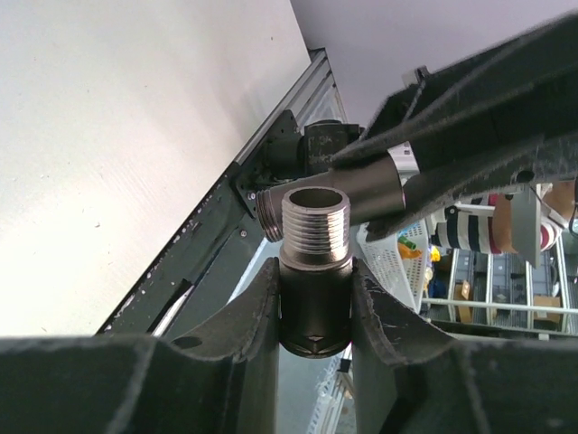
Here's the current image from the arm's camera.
At what distance from the camera does the surface at [561, 281] appear? Round it. Answer in a sentence.
Answer: The surface at [561, 281] has a depth from the camera of 3.81 meters.
Can you see whether the surface at [372, 358] or the surface at [493, 33] is farther from the camera? Answer in a sentence.
Answer: Of the surface at [372, 358] and the surface at [493, 33], the one farther from the camera is the surface at [493, 33].
Does the camera see the surface at [355, 127] at a greater distance than the surface at [470, 276]? (Y/N)
Answer: N
Report the depth value at the surface at [17, 306]. Round it. Answer in a sentence.
Answer: The surface at [17, 306] sits 0.32 meters from the camera.
Give me the range from the camera to the surface at [363, 113]. Round it. Answer in a sentence.
Answer: The depth of the surface at [363, 113] is 0.85 meters.
